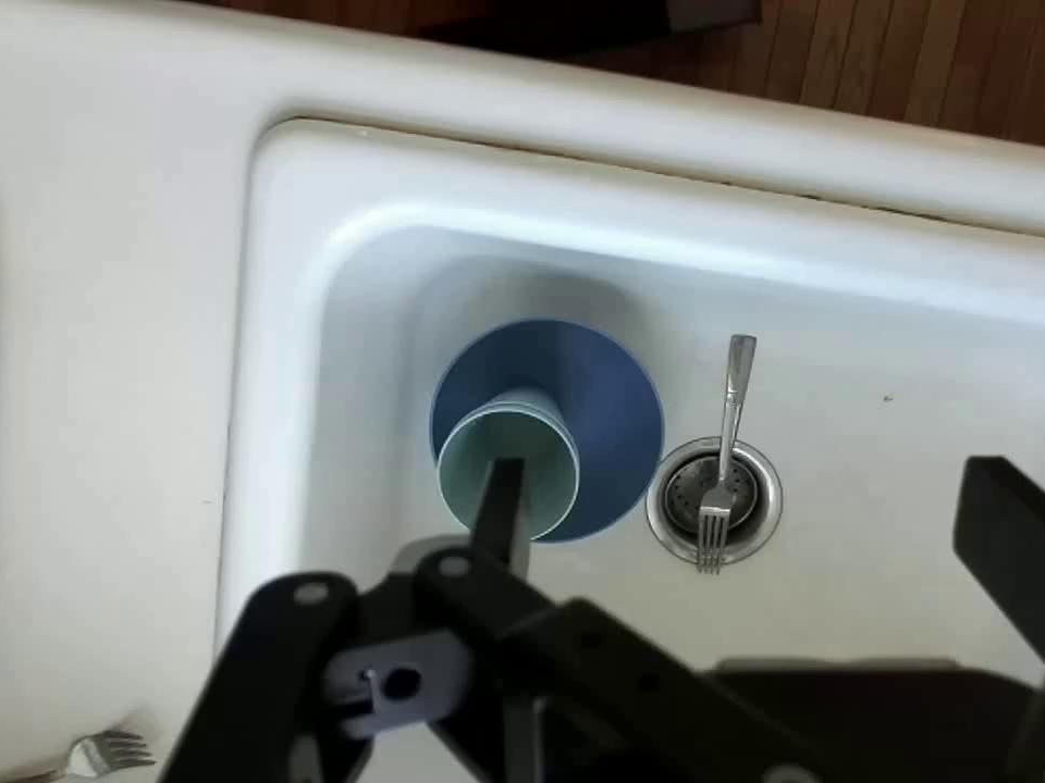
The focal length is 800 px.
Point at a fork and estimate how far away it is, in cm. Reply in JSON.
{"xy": [713, 518], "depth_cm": 67.7}
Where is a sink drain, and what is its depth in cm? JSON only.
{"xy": [684, 476], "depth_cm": 67.1}
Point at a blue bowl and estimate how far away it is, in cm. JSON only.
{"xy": [553, 357], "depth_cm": 56.8}
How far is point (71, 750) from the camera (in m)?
0.499
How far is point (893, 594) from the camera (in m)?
0.678
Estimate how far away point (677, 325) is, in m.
0.628
